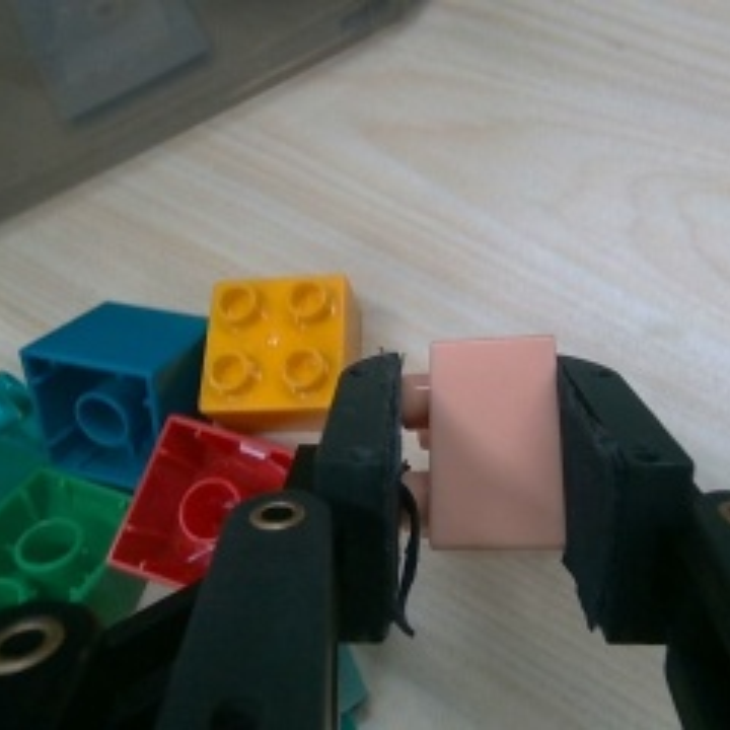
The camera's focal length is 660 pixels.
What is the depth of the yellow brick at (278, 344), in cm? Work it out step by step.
Actual size ≈ 3.4 cm
Edges: (278, 278), (278, 427)
Size in the image = 427 - 278 = 149 px
Distance = focal length · actual size / size in the image = 660 · 3.4 / 149 = 15.1 cm
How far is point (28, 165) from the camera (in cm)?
19.5
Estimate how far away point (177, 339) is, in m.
0.14
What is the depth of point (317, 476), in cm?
7.4
